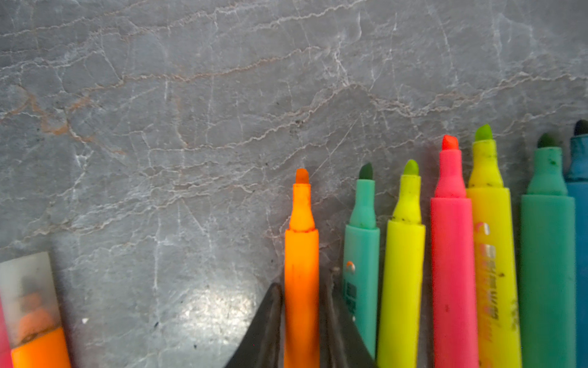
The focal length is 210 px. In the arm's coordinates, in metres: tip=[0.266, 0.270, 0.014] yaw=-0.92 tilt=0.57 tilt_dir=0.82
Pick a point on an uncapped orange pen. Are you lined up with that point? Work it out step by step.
Uncapped orange pen: at (302, 242)
Going straight down, the gripper lands at: (299, 295)
Gap right in the image ≈ 0.002 m
Gap up in the image ≈ 0.025 m
Image right, in the arm's axes = (cos(yaw), sin(yaw)) = (cos(-0.92), sin(-0.92)) = (0.606, -0.796)
Image up, in the arm's axes = (-sin(yaw), cos(yaw)) = (0.796, 0.606)
Move = gap right × image right + gap up × image up = 0.002 × (0.606, -0.796) + 0.025 × (0.796, 0.606) = (0.021, 0.014) m
Target = tip + move = (0.266, 0.270) + (0.021, 0.014) = (0.287, 0.284) m
Length of the move = √(0.021² + 0.014²) = 0.025 m
Lined up (within 0.02 m)? 0.025 ≥ 0.02, so no
